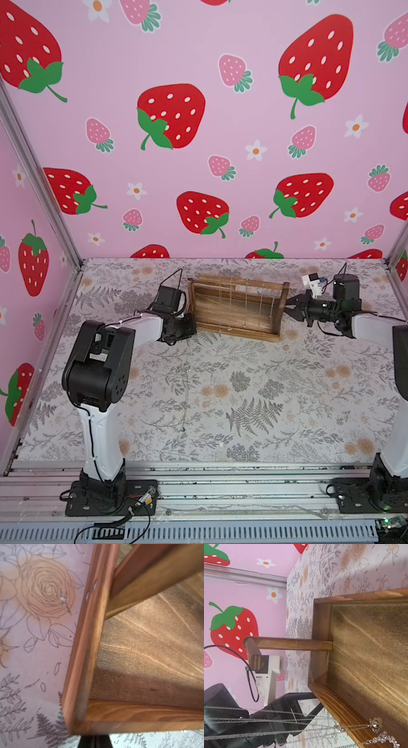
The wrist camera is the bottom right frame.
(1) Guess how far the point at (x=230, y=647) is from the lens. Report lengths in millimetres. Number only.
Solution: 771
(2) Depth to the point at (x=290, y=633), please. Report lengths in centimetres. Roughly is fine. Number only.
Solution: 69
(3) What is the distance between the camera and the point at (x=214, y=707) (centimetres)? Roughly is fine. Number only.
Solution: 32
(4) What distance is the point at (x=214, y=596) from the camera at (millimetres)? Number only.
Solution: 764
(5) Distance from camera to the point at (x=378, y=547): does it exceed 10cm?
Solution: yes
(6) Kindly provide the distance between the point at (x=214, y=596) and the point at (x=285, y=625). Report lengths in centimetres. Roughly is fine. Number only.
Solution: 26
